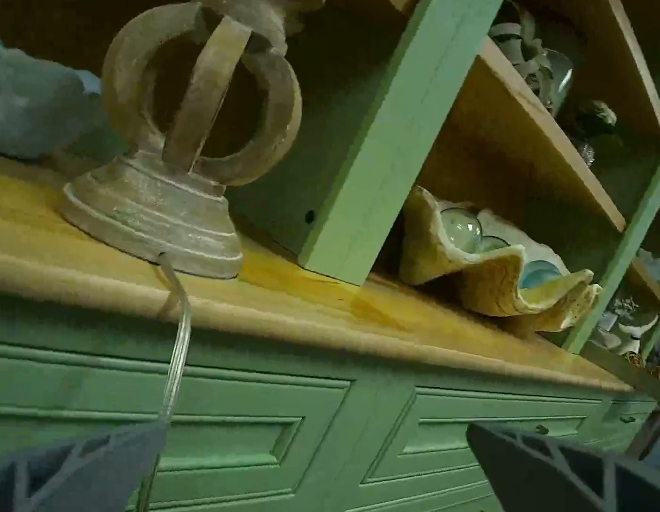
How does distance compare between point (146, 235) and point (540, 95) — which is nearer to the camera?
point (146, 235)

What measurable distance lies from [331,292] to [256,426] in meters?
0.15

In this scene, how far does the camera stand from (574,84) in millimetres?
1063

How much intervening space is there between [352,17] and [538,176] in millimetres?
658

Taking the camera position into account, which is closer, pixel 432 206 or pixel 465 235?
pixel 432 206

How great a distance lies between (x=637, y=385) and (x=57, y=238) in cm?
133.2

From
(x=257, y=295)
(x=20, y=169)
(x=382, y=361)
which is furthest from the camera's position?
(x=382, y=361)

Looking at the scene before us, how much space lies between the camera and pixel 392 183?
54.0cm

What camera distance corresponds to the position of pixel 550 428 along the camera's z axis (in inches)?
33.25

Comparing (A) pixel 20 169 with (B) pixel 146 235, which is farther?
(A) pixel 20 169

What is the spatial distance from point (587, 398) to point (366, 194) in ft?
2.47

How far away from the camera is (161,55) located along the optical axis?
0.30 metres

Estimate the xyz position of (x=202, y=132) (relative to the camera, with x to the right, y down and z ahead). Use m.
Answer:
(-0.077, -0.077, 0.279)

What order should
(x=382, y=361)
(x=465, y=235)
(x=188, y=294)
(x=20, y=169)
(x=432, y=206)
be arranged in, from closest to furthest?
(x=188, y=294), (x=20, y=169), (x=382, y=361), (x=432, y=206), (x=465, y=235)

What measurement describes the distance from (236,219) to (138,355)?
368mm

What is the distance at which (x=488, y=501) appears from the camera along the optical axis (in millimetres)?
819

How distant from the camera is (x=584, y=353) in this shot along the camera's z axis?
3.979ft

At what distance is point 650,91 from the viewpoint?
925 millimetres

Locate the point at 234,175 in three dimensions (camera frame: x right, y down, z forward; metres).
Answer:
(-0.066, -0.058, 0.322)

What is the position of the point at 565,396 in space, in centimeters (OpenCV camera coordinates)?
(44.9, 26.0, 82.5)

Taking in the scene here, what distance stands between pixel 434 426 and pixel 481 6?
498mm

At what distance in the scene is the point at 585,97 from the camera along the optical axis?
3.569 ft

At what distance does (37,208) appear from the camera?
0.28 meters
